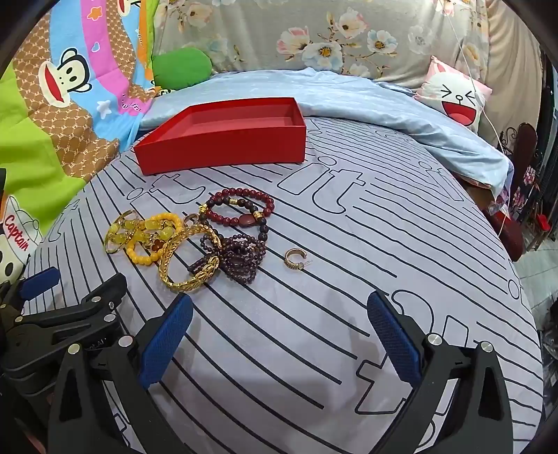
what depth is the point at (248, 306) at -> 13.9 cm
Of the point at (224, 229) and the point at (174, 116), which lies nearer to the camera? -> The point at (224, 229)
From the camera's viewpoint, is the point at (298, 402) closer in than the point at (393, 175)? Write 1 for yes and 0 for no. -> 1
